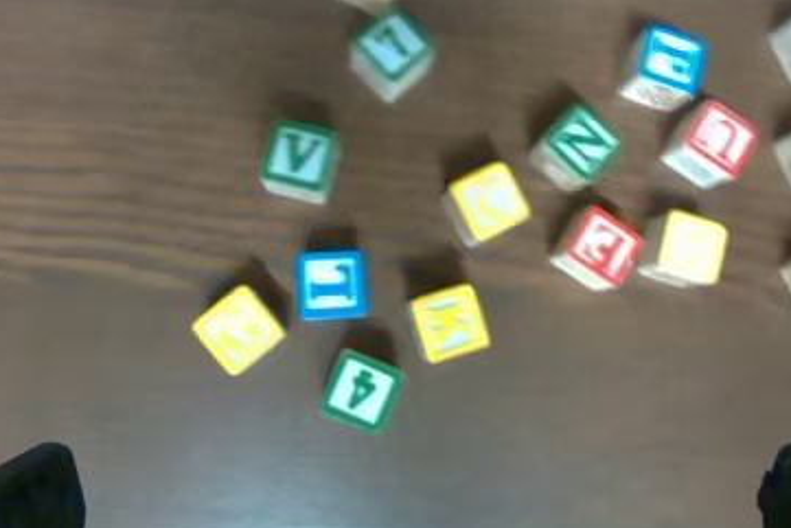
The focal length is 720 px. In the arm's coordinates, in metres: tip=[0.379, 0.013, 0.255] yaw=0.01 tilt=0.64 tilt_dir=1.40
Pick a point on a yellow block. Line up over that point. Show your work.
Yellow block: at (237, 329)
Going straight down, the gripper lands at: (346, 394)
Error right in the picture ~ -0.050 m
Error up in the picture ~ 0.028 m
Picture right, in the arm's axes = (cos(yaw), sin(yaw)) = (cos(0.01), sin(0.01)) = (1.000, 0.010)
Picture up, in the arm's axes = (-sin(yaw), cos(yaw)) = (-0.010, 1.000)
Move = error right * picture right + error up * picture up = -0.050 * (1.000, 0.010) + 0.028 * (-0.010, 1.000) = (-0.050, 0.028) m
Goal = tip + move = (0.379, 0.013) + (-0.050, 0.028) = (0.329, 0.041) m
Length of the move = sqrt((-0.050)**2 + 0.028**2) = 0.057 m
Lined up before the move (within 0.02 m)? 0.057 >= 0.02, so no
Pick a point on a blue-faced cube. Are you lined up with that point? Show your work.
Blue-faced cube: at (665, 62)
Going straight down, the gripper lands at: (346, 394)
Error right in the picture ~ 0.158 m
Error up in the picture ~ 0.165 m
Picture right, in the arm's axes = (cos(yaw), sin(yaw)) = (cos(0.01), sin(0.01)) = (1.000, 0.010)
Picture up, in the arm's axes = (-sin(yaw), cos(yaw)) = (-0.010, 1.000)
Move = error right * picture right + error up * picture up = 0.158 * (1.000, 0.010) + 0.165 * (-0.010, 1.000) = (0.156, 0.167) m
Goal = tip + move = (0.379, 0.013) + (0.156, 0.167) = (0.535, 0.180) m
Length of the move = sqrt(0.156**2 + 0.167**2) = 0.229 m
Lined up (within 0.02 m)? 0.229 >= 0.02, so no
